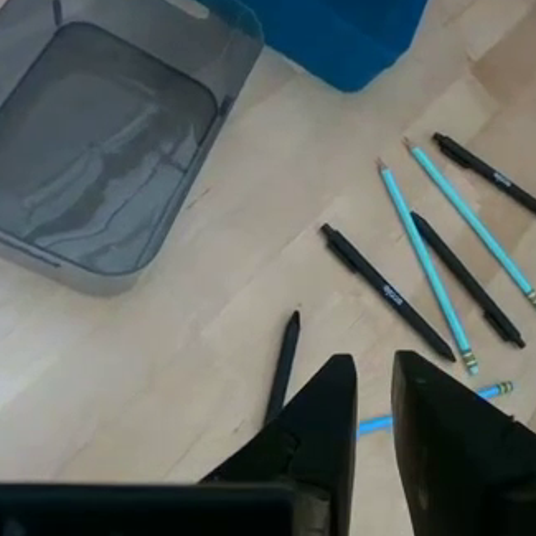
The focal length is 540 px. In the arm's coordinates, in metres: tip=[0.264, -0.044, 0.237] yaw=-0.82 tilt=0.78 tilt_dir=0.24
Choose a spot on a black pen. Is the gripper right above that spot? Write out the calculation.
Black pen: pixel (342, 248)
Going straight down, the gripper lands at: (152, 430)
Offset right in the picture ≈ 0.123 m
Offset up in the picture ≈ 0.132 m
Picture right, in the arm's axes = (cos(yaw), sin(yaw)) = (cos(-0.82), sin(-0.82)) = (0.682, -0.731)
Picture up, in the arm's axes = (-sin(yaw), cos(yaw)) = (0.731, 0.682)
Move = offset right · picture right + offset up · picture up = 0.123 · (0.682, -0.731) + 0.132 · (0.731, 0.682) = (0.180, 0.000) m
Target = tip + move = (0.264, -0.044) + (0.180, 0.000) = (0.444, -0.044) m
Length of the move = √(0.180² + 0.000²) = 0.180 m
Lined up (within 0.02 m)? 0.180 ≥ 0.02, so no
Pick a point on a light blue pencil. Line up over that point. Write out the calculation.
Light blue pencil: pixel (385, 172)
Going straight down, the gripper lands at: (152, 430)
Offset right in the picture ≈ 0.163 m
Offset up in the picture ≈ 0.204 m
Picture right, in the arm's axes = (cos(yaw), sin(yaw)) = (cos(-0.82), sin(-0.82)) = (0.682, -0.731)
Picture up, in the arm's axes = (-sin(yaw), cos(yaw)) = (0.731, 0.682)
Move = offset right · picture right + offset up · picture up = 0.163 · (0.682, -0.731) + 0.204 · (0.731, 0.682) = (0.260, 0.020) m
Target = tip + move = (0.264, -0.044) + (0.260, 0.020) = (0.524, -0.024) m
Length of the move = √(0.260² + 0.020²) = 0.261 m
Lined up before the move (within 0.02 m)? 0.261 ≥ 0.02, so no
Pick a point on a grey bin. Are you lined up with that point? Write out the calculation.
Grey bin: pixel (45, 154)
Going straight down, the gripper lands at: (152, 430)
Offset right in the picture ≈ -0.082 m
Offset up in the picture ≈ 0.170 m
Picture right, in the arm's axes = (cos(yaw), sin(yaw)) = (cos(-0.82), sin(-0.82)) = (0.682, -0.731)
Picture up, in the arm's axes = (-sin(yaw), cos(yaw)) = (0.731, 0.682)
Move = offset right · picture right + offset up · picture up = -0.082 · (0.682, -0.731) + 0.170 · (0.731, 0.682) = (0.068, 0.176) m
Target = tip + move = (0.264, -0.044) + (0.068, 0.176) = (0.332, 0.132) m
Length of the move = √(0.068² + 0.176²) = 0.189 m
Lined up (within 0.02 m)? 0.189 ≥ 0.02, so no
